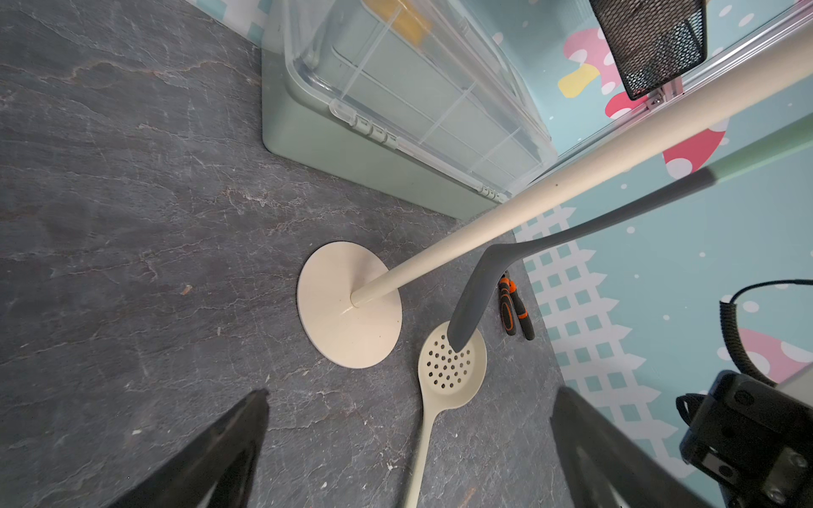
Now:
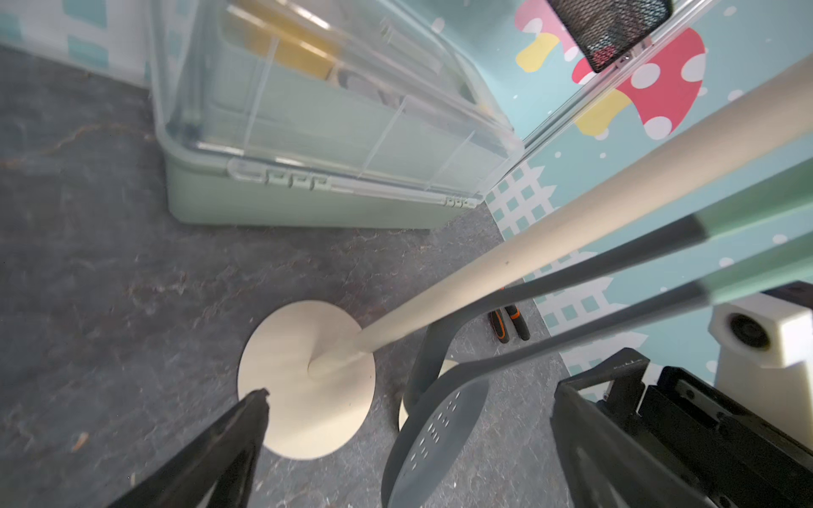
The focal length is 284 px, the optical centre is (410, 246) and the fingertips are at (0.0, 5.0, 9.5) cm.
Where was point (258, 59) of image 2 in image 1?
[381, 21]
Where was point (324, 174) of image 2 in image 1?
[394, 133]
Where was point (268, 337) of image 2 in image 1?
[322, 261]
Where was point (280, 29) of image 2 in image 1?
[401, 1]
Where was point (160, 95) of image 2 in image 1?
[291, 37]
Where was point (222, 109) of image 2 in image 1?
[340, 57]
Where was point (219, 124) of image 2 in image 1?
[333, 69]
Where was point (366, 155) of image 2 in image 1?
[430, 127]
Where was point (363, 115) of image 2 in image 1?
[437, 89]
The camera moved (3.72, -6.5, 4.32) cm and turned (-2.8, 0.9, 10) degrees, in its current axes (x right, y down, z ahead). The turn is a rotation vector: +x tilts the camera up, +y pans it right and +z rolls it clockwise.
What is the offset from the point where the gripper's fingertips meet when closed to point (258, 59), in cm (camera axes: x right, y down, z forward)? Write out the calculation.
In image 1: (381, 21)
Lens distortion: small
Corrected for the turn = (381, 21) rotated by (2.8, -0.9, -10) degrees = (334, 6)
Parallax in x = 334 - 258 = 76 px
Pixels from centre = 334 - 410 = -76 px
Depth = (focal length * move right - pixels from centre * move ahead) / parallax = (284 * 3.72 - (-76) * 4.32) / 76 = (1056.48 - (-328.32)) / 76 = 1384.8 / 76 = 18.2 cm
Right of the camera: about -9.7 cm
Down from the camera: about -11.3 cm
Offset = (right, down, depth) - fingertips = (-9.7, -11.3, 18.2) - (0.0, 5.0, 9.5) = (-9.7, -16.3, 8.7) cm
If I closed now, would that point be between the fingertips? no
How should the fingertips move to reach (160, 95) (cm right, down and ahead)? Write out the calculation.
In image 1: (291, 37)
Lens distortion: small
Corrected for the turn = (291, 37) rotated by (2.8, -0.9, -10) degrees = (244, 39)
Parallax in x = 244 - 160 = 84 px
Pixels from centre = 244 - 410 = -166 px
Depth = (focal length * move right - pixels from centre * move ahead) / parallax = (284 * 3.72 - (-166) * 4.32) / 84 = (1056.48 - (-717.12)) / 84 = 1773.6 / 84 = 21.1 cm
Right of the camera: about -18.6 cm
Down from the camera: about -10.6 cm
Offset = (right, down, depth) - fingertips = (-18.6, -10.6, 21.1) - (0.0, 5.0, 9.5) = (-18.6, -15.6, 11.6) cm
If I closed now, would that point be between the fingertips? no
